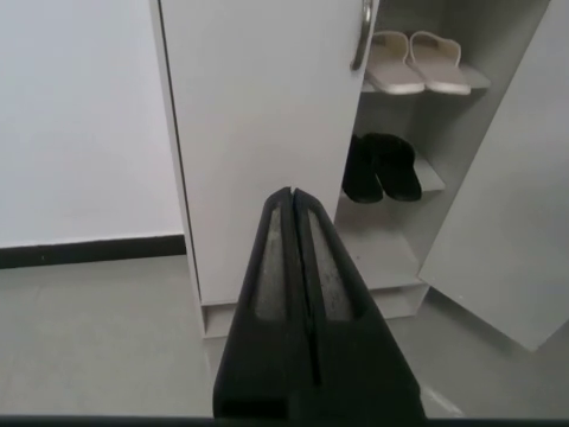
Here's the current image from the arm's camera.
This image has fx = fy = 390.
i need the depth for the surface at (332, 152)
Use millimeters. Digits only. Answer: 601
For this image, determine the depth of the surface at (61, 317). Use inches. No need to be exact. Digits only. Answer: 36
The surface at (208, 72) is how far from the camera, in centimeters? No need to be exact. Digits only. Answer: 47
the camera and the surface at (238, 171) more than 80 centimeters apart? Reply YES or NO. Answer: NO
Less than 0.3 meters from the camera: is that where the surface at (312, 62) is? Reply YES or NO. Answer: NO
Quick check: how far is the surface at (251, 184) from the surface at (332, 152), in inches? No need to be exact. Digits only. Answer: 5
